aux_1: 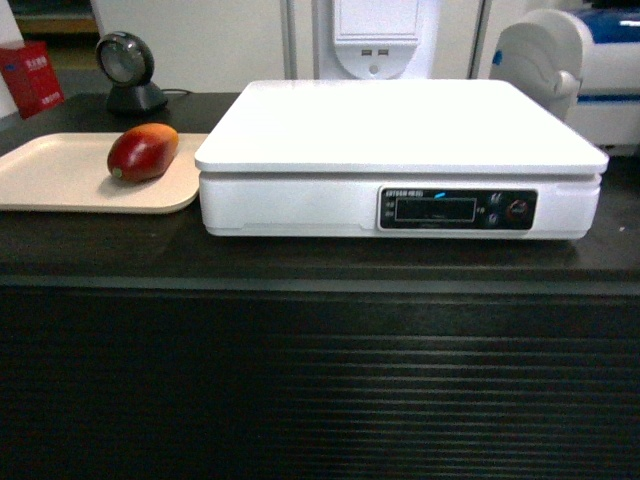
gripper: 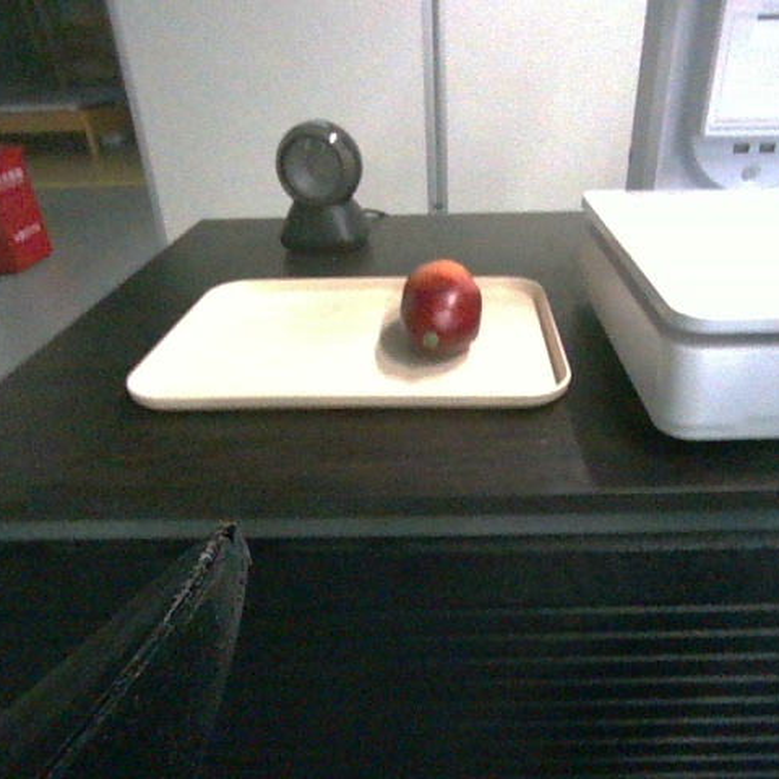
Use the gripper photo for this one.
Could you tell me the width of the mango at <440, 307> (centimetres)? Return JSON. {"answer_cm": 5.8}
